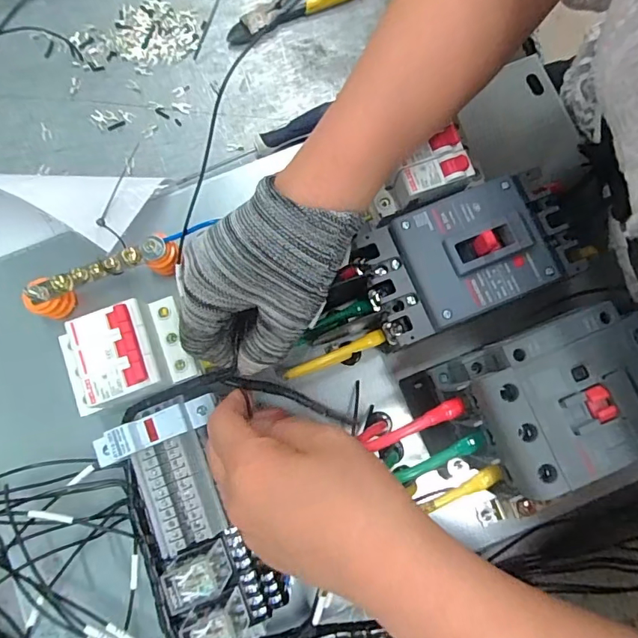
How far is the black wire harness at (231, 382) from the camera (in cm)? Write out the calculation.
Edge pixels: (123, 415), (355, 420)
Physical span ≈ 14.6 cm
Span in the image = √((355 − 123)² + (420 − 415)²) = 232 px
Focal length ≈ 460 px
Depth = focal length × physical span / span in the image = 460 × 14.6 / 232 = 28.9 cm
